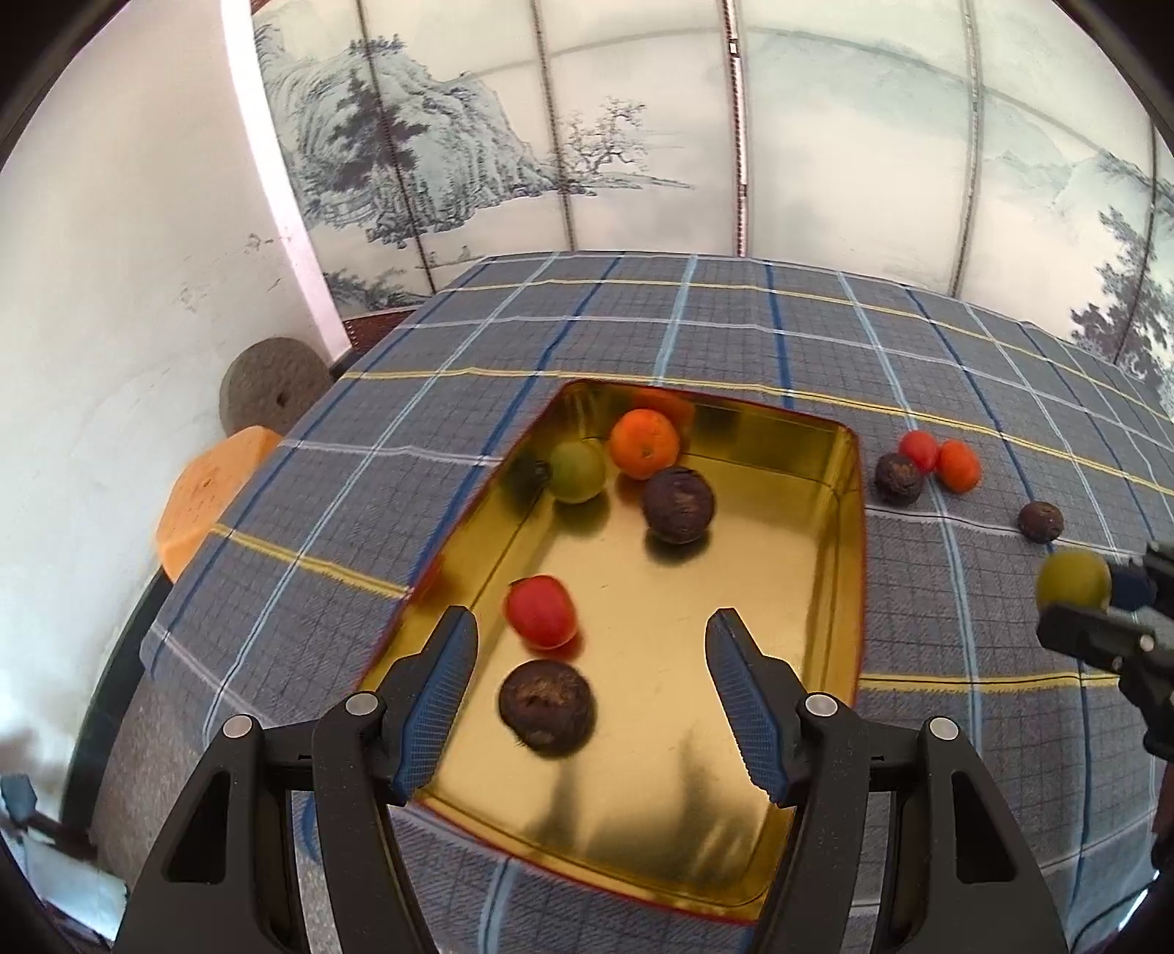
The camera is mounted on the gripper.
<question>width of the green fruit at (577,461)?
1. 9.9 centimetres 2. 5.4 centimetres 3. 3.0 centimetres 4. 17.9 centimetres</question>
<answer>3</answer>
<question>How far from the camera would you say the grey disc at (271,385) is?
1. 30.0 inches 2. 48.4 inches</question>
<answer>2</answer>
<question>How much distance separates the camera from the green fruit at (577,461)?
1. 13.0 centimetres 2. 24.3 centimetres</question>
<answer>2</answer>
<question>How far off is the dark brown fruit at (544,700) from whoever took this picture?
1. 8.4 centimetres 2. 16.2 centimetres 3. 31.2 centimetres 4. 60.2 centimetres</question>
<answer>2</answer>
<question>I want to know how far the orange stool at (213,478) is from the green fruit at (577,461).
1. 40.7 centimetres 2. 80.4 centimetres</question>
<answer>2</answer>
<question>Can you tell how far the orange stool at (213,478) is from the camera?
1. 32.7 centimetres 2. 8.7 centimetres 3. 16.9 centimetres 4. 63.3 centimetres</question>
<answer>4</answer>
